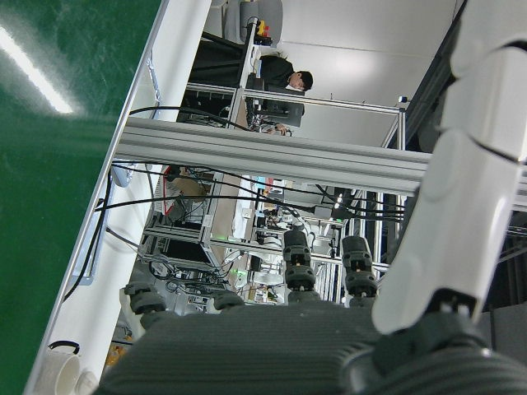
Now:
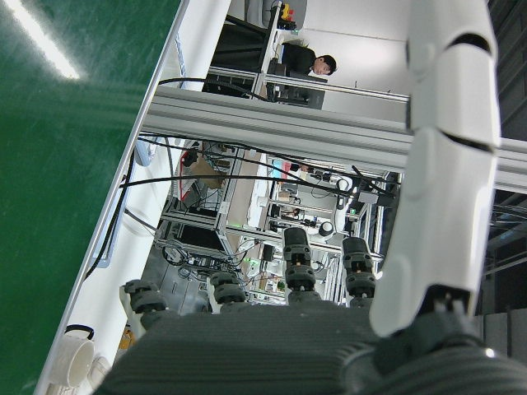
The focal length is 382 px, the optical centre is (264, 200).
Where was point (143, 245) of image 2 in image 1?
[126, 262]
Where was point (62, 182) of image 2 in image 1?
[43, 215]
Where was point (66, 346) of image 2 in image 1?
[53, 361]
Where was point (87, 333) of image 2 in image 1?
[73, 348]
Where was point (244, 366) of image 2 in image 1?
on the gripper
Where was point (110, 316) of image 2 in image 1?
[96, 332]
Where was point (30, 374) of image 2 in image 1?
[20, 376]
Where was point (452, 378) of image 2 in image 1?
on the gripper
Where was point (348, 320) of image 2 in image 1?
on the gripper
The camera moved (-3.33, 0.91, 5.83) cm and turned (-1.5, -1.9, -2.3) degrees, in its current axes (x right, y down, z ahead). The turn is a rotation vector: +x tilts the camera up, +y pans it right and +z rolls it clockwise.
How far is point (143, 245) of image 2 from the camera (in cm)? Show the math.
Same point in image 1: (126, 262)
Lens distortion: small
Without the rotation = (126, 262) rotated by (1.5, 1.9, 2.3) degrees = (139, 246)
Shift in x = 139 - 143 = -4 px, too small to triangulate
Depth by eye ≈ 114.1 cm
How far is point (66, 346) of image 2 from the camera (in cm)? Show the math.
Same point in image 1: (53, 361)
Lens distortion: small
Without the rotation = (53, 361) rotated by (1.5, 1.9, 2.3) degrees = (65, 339)
Shift in y = 339 - 346 = -7 px, too small to triangulate
Depth by eye ≈ 69.6 cm
